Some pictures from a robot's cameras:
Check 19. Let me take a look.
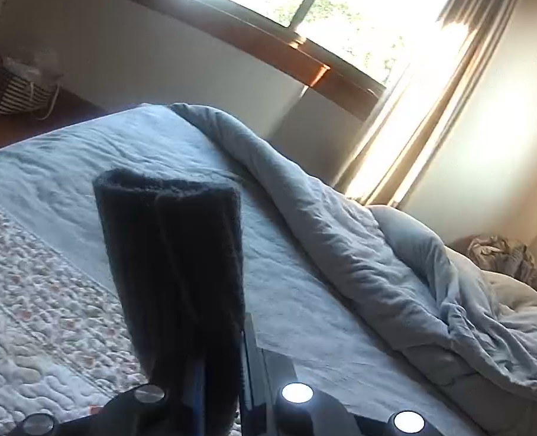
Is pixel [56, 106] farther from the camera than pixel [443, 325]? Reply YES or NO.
YES.
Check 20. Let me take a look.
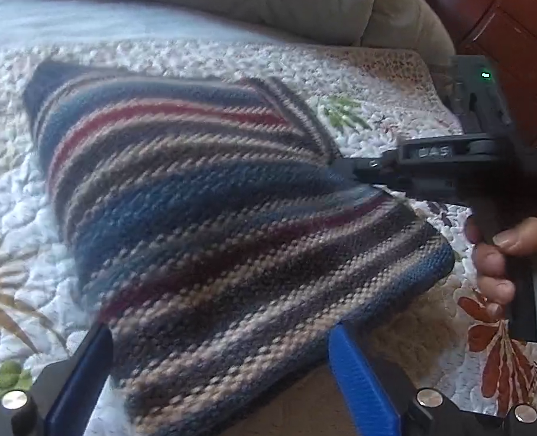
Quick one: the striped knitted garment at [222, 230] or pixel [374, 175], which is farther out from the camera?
Pixel [374, 175].
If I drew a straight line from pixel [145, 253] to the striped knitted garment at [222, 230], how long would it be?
~38 millimetres.
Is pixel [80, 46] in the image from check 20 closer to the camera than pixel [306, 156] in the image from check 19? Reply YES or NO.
YES.
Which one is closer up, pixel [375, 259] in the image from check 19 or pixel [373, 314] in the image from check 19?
Pixel [373, 314] in the image from check 19.
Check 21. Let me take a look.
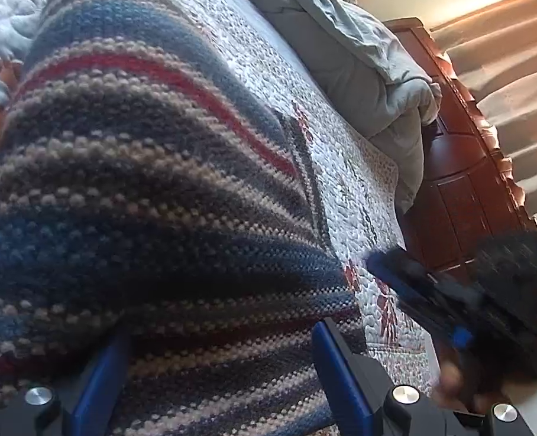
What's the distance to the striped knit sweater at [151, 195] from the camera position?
~109 millimetres.
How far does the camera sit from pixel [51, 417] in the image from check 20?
~59 millimetres.
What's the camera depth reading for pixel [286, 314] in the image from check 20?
~161 millimetres.
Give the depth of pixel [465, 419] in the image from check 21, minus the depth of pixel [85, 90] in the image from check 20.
-118 millimetres.
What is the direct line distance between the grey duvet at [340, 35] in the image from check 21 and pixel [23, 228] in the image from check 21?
~1047 millimetres.
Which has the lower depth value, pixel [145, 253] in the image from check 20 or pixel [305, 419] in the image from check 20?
Pixel [145, 253] in the image from check 20.
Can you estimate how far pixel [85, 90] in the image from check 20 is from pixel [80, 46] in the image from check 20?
~268 millimetres.
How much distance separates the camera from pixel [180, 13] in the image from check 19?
~1602 millimetres.
